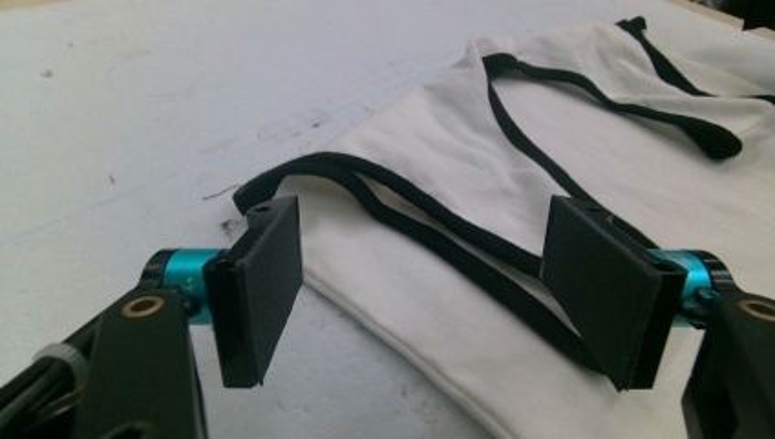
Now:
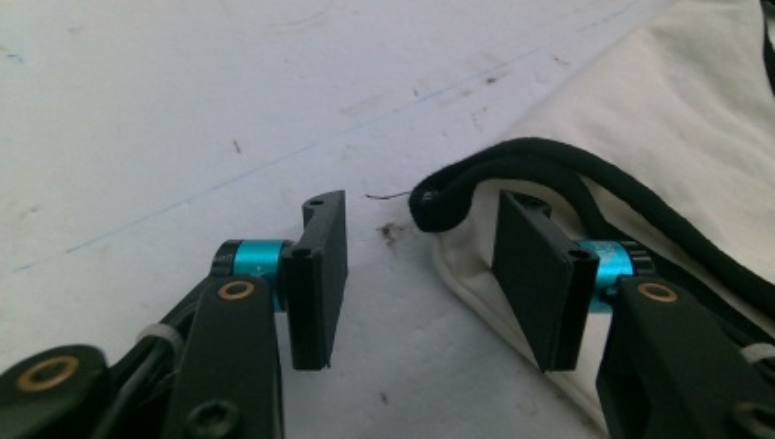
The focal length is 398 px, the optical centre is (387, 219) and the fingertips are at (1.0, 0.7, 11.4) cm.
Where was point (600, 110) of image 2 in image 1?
[376, 134]
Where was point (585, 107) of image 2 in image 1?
[366, 132]
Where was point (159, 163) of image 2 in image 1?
[43, 194]
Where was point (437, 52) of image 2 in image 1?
[278, 108]
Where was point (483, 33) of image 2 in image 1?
[314, 95]
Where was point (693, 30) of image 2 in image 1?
[447, 85]
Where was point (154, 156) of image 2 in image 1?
[39, 190]
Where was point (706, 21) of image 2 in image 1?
[454, 79]
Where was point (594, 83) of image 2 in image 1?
[376, 118]
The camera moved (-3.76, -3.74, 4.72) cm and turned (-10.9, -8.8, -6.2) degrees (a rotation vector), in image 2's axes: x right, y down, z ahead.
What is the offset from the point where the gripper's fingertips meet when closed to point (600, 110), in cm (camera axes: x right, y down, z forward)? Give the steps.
Match in image 1: (376, 134)
Lens distortion: small
Corrected for the turn = (376, 134) rotated by (10.9, 8.8, 6.2) degrees = (453, 52)
Shift in x = 453 − 600 = -147 px
Pixels from centre = 453 − 387 = 66 px
Depth = (focal length × move right − pixels from centre × move ahead) ÷ shift = (398 × (-3.76) − 66 × 4.72) ÷ (-147) = (-1496.48 − 311.52) ÷ (-147) = -1808 ÷ (-147) = 12.3 cm
Right of the camera = (x − centre x) × depth ÷ focal length = (600 − 387) × 12.3 ÷ 398 = 6.6 cm
Down from the camera = (y − centre y) × depth ÷ focal length = (110 − 219) × 12.3 ÷ 398 = -3.4 cm
Offset = (right, down, depth) − fingertips = (6.6, -3.4, 12.3) − (1.0, 0.7, 11.4) = (5.6, -4.1, 0.9) cm
Between the fingers? no
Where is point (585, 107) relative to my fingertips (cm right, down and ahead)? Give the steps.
Match in image 1: (366, 132)
Lens distortion: small
Corrected for the turn = (366, 132) rotated by (10.9, 8.8, 6.2) degrees = (442, 49)
Shift in x = 442 − 585 = -143 px
Pixels from centre = 442 − 387 = 55 px
Depth = (focal length × move right − pixels from centre × move ahead) ÷ shift = (398 × (-3.76) − 55 × 4.72) ÷ (-143) = (-1496.48 − 259.6) ÷ (-143) = -1756.08 ÷ (-143) = 12.3 cm
Right of the camera = (x − centre x) × depth ÷ focal length = (585 − 387) × 12.3 ÷ 398 = 6.1 cm
Down from the camera = (y − centre y) × depth ÷ focal length = (107 − 219) × 12.3 ÷ 398 = -3.5 cm
Offset = (right, down, depth) − fingertips = (6.1, -3.5, 12.3) − (1.0, 0.7, 11.4) = (5.1, -4.2, 0.9) cm
Between the fingers? no
